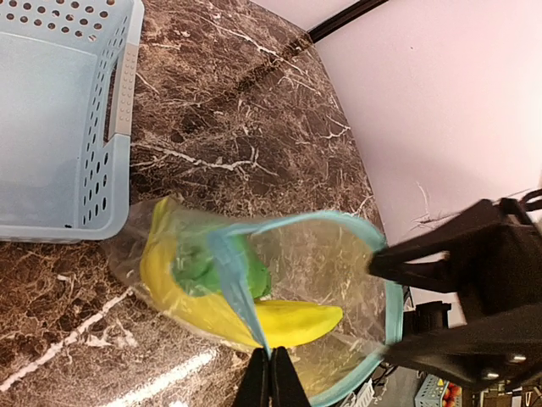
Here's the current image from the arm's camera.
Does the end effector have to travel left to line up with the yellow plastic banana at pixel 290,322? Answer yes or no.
No.

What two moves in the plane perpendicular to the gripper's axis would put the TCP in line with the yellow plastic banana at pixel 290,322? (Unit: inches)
0.6 in to the right, 2.2 in down.

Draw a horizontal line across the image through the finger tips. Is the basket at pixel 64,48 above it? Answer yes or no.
Yes.

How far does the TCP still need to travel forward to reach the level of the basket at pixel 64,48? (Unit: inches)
About 7.4 in.

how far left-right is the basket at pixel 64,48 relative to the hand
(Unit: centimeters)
19.8 cm to the left.

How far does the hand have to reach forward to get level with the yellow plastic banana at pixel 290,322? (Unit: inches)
About 2.7 in.

